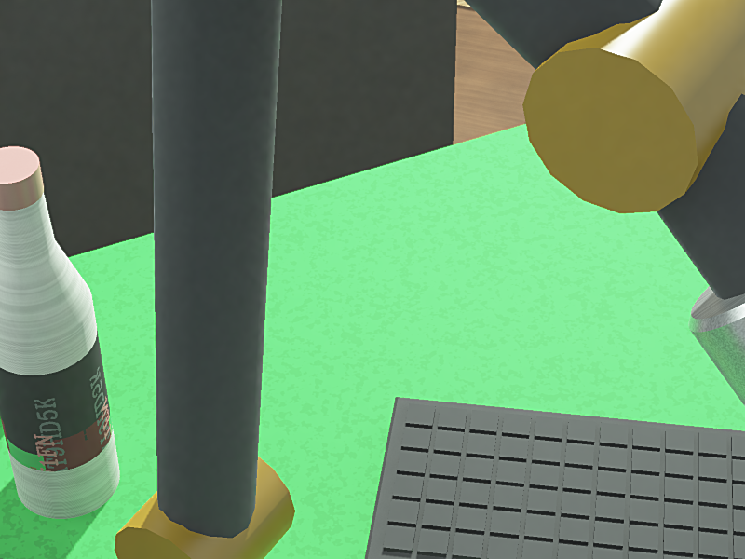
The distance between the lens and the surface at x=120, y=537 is 78.1 cm.
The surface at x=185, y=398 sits 70.2 cm from the camera.
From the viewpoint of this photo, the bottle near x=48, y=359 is 87.7 cm away.
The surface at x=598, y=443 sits 97.9 cm from the camera.
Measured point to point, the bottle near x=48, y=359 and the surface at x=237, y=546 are 16.9 cm apart.
